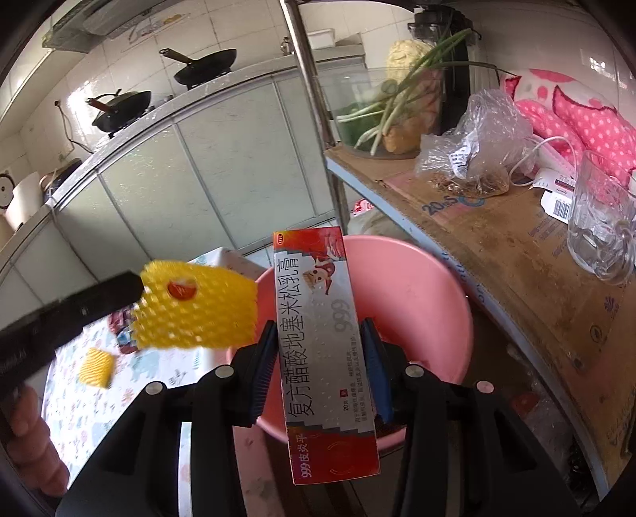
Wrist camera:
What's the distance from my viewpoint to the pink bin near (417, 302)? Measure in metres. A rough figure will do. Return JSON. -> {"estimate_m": 0.28}
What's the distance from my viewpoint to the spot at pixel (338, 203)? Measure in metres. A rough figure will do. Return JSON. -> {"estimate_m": 0.57}
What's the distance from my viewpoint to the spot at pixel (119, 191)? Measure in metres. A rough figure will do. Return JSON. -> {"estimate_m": 0.72}
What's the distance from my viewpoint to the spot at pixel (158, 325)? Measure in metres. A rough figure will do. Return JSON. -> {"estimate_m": 0.10}
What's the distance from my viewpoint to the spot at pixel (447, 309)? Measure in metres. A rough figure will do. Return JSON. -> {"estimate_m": 0.21}
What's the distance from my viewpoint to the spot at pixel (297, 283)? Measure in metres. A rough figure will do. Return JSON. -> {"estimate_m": 0.12}
